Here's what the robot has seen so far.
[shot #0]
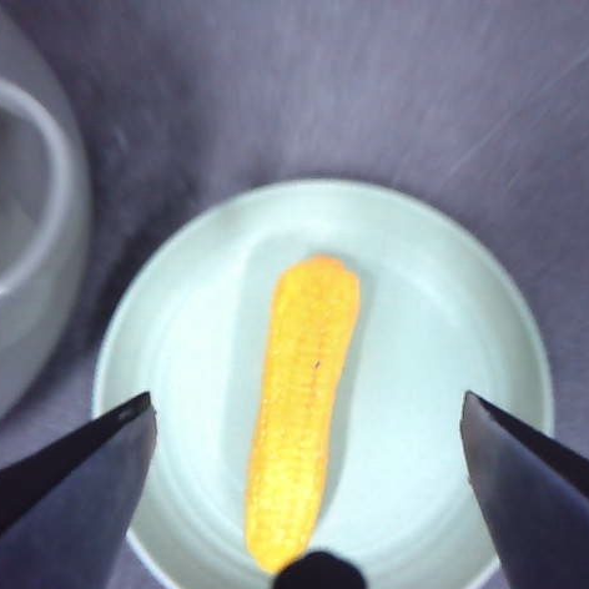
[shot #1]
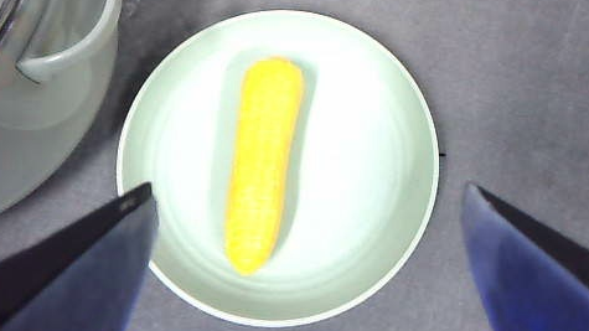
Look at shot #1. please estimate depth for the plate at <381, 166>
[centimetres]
The camera sees the plate at <381, 166> at a depth of 37.3cm.
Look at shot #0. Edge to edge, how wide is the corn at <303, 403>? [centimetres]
To grasp the corn at <303, 403>, the gripper must open about 3.2cm.
